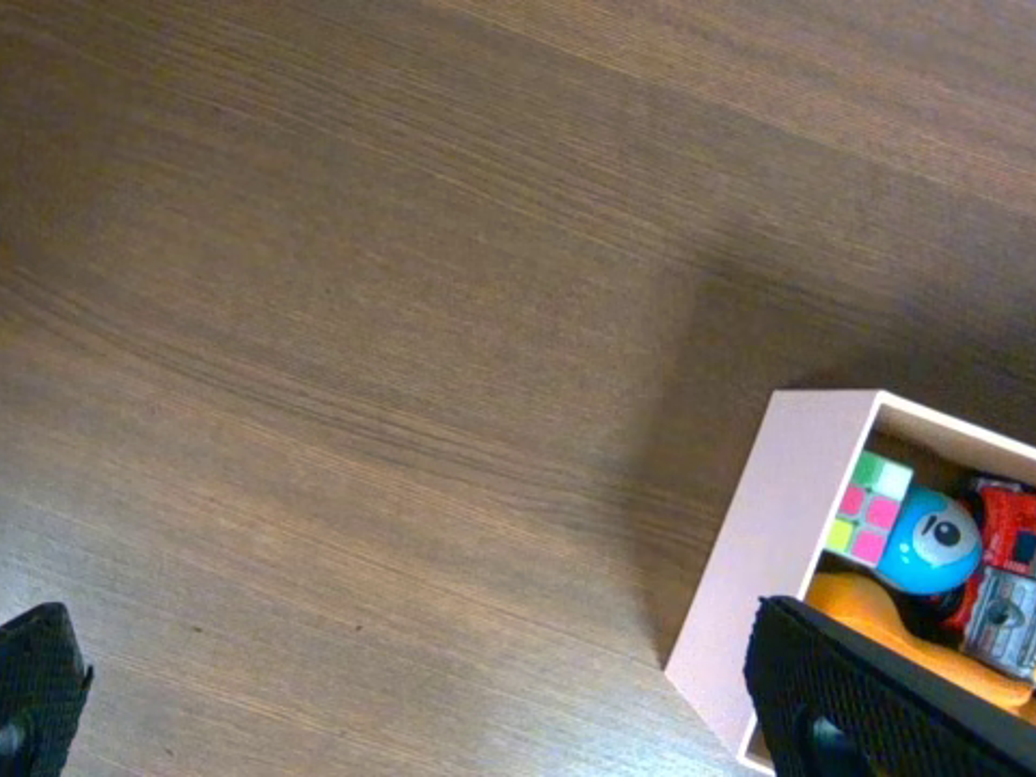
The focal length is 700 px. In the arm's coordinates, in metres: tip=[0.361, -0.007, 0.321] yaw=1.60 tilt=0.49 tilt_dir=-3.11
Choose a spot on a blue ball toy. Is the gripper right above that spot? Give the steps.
Blue ball toy: pixel (931, 557)
Spot straight below the gripper: (424, 462)
Gap right in the picture ≈ 0.271 m
Gap up in the picture ≈ -0.045 m
Picture right, in the arm's axes = (cos(yaw), sin(yaw)) = (cos(1.60), sin(1.60)) = (-0.029, 1.000)
Picture up, in the arm's axes = (-sin(yaw), cos(yaw)) = (-1.000, -0.029)
Move = gap right × picture right + gap up × picture up = 0.271 × (-0.029, 1.000) + (-0.045) × (-1.000, -0.029) = (0.037, 0.272) m
Goal = tip + move = (0.361, -0.007) + (0.037, 0.272) = (0.398, 0.265) m
Distance to move = √(0.037² + 0.272²) = 0.275 m
Lined up (within 0.02 m)? 0.275 ≥ 0.02, so no
